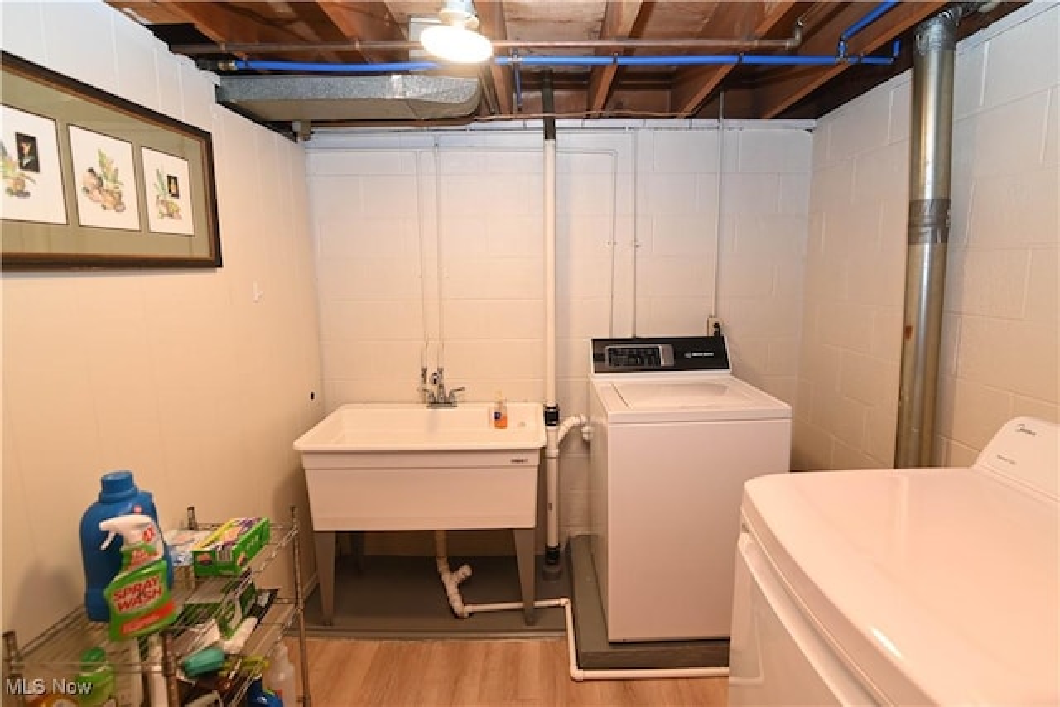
(1) Compute the depth of the plastic jug located at (95, 537) in camera coordinates. Round it.
Solution: approx. 4 ft
(2) How far does the camera sit from the drain pipe under sink located at (451, 575)? Round it.
Solution: approx. 7 ft
(3) The metal vent duct pipe located at (928, 235) is less than 10 ft from camera, true? (yes/no)
Solution: yes
